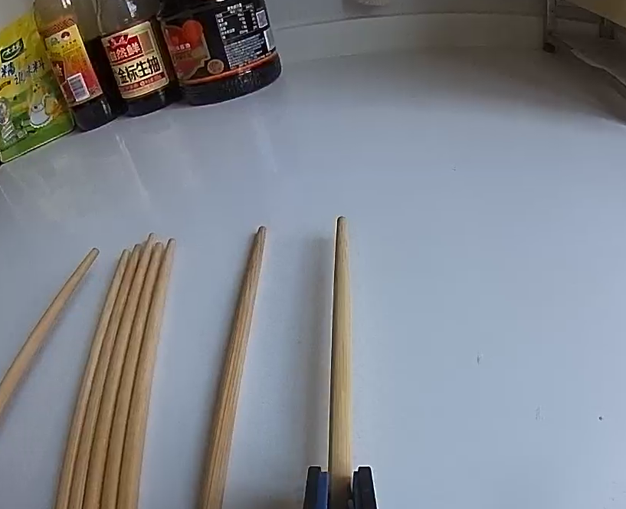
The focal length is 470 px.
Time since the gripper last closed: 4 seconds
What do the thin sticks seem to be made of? They seem to be made of wood or bamboo.
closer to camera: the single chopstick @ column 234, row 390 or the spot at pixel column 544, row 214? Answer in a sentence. The single chopstick @ column 234, row 390 is nearer.
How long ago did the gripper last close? 4 seconds ago
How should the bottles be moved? Keep them upright, grip firmly
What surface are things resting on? They are on a smooth, pale countertop.
